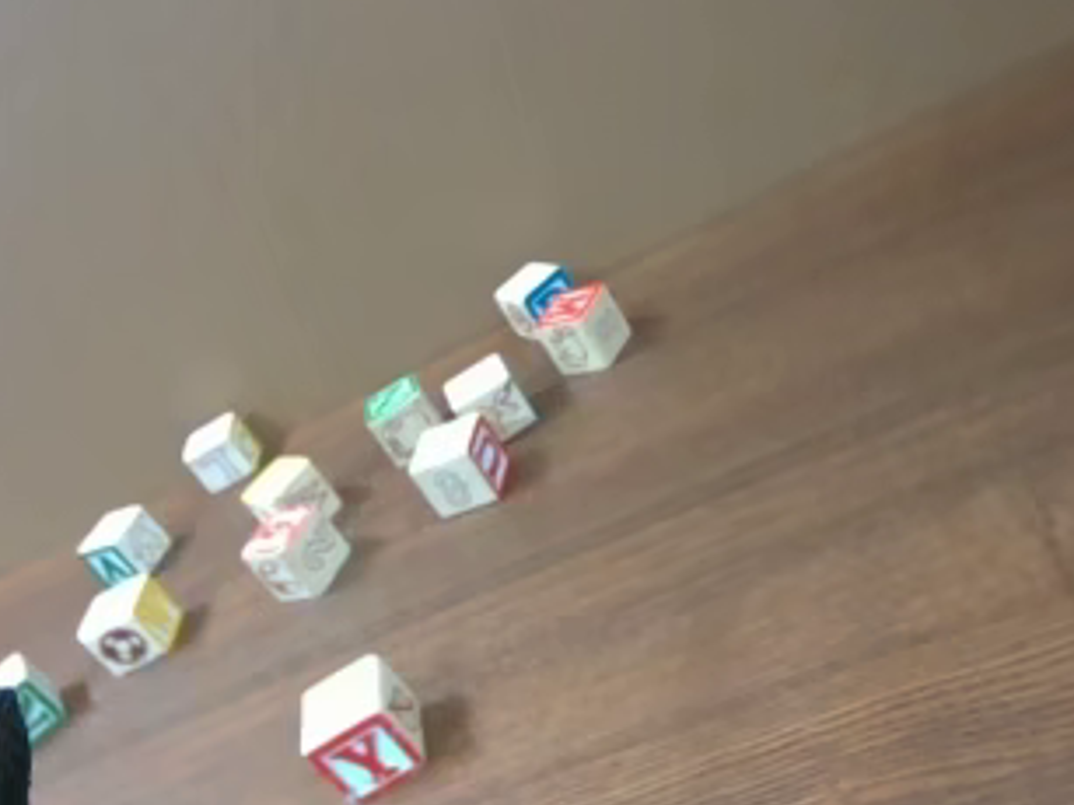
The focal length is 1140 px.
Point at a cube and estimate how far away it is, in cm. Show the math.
Position in the image: (358, 705)
Endpoints: (330, 676), (392, 785)
Size in pixels = sqrt((392 - 330)^2 + (785 - 676)^2) = 125 px
True size: about 4.2 cm
Distance = focal length * true size / size in pixels = 1140 * 4.2 / 125 = 38.3 cm
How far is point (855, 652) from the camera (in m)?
0.326
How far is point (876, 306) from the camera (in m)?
0.470
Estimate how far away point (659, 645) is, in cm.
36.9
